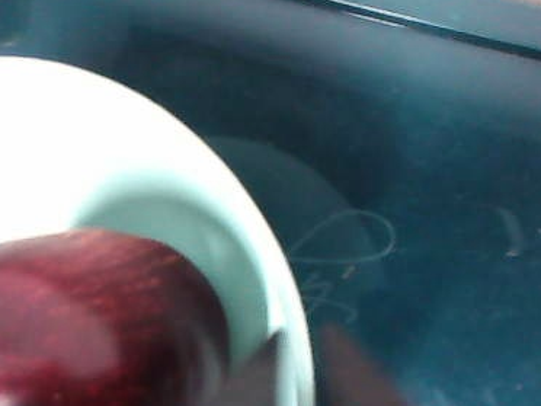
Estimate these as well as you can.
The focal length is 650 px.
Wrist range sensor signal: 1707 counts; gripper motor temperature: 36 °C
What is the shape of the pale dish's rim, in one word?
Curved

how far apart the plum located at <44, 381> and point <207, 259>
43 millimetres

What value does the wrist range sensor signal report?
The wrist range sensor signal reports 1707 counts.

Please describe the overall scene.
A pale, round-rimmed dish holding a glossy dark red object occupies the left side of the view. It rests on or above a dark blue, shiny surface that bears some light, looping marks. The image is somewhat blurred, and the dish appears very bright at the upper left.

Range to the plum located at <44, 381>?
106 millimetres

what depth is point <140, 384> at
114 millimetres

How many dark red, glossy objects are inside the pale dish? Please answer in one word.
One

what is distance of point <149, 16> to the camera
166 millimetres

